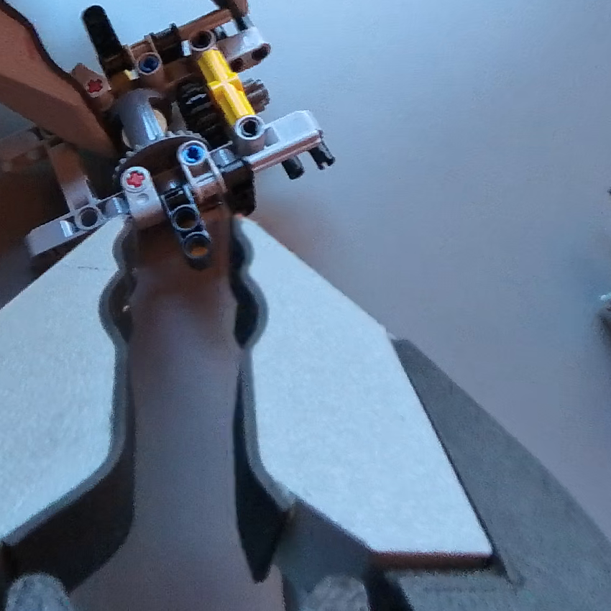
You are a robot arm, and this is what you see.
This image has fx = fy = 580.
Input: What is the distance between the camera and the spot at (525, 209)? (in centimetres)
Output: Approximately 19.5 cm
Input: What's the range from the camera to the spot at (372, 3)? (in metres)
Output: Approximately 0.209 m
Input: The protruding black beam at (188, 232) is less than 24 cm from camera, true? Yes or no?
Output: Yes
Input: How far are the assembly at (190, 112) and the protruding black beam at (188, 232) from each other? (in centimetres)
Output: Approximately 3.6 cm
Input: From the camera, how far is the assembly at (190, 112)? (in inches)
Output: Approximately 6.0 in
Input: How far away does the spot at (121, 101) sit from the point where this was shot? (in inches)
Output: Approximately 5.9 in
